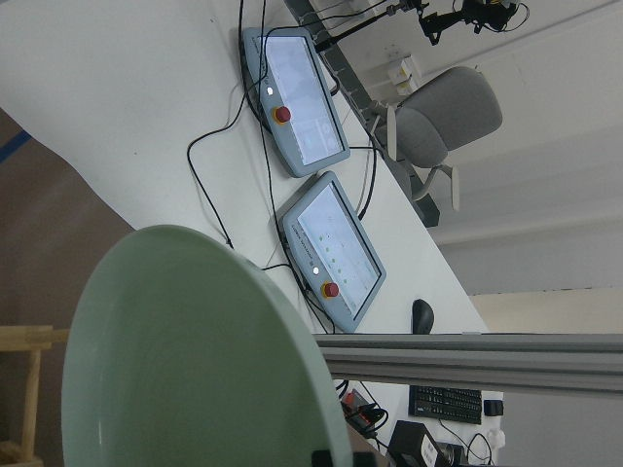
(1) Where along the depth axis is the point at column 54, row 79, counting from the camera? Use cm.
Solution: 56.6 centimetres
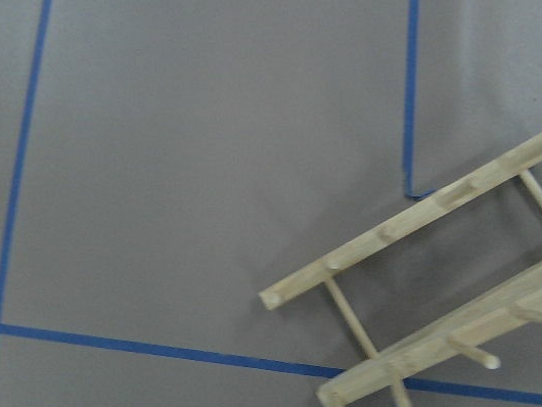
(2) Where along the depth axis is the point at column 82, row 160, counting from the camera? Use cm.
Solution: 48.7 centimetres
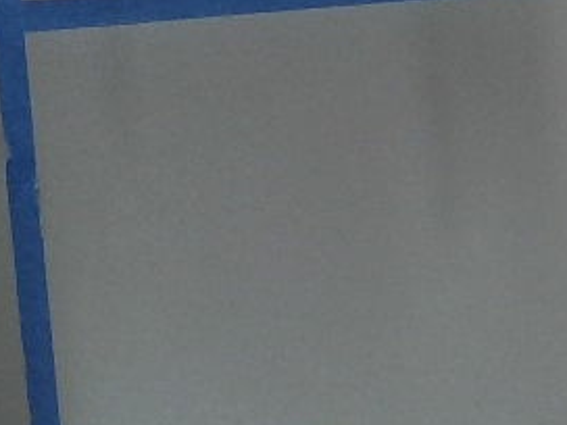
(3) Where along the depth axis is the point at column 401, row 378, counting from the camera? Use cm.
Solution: 32.1 centimetres
